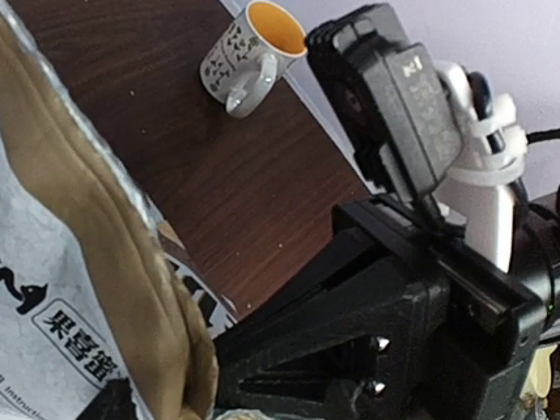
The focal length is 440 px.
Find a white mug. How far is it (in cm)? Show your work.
Position in the image: (266, 22)
Opposite edges: (214, 97), (289, 13)
Span in pixels = sqrt((289 - 214)**2 + (97 - 13)**2) = 113 px
Actual span ~ 14.0 cm
Distance from the camera = focal length * actual span / span in pixels = 440 * 14.0 / 113 = 54.5 cm
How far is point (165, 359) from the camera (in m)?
0.12
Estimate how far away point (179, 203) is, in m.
0.46
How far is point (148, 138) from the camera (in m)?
0.48
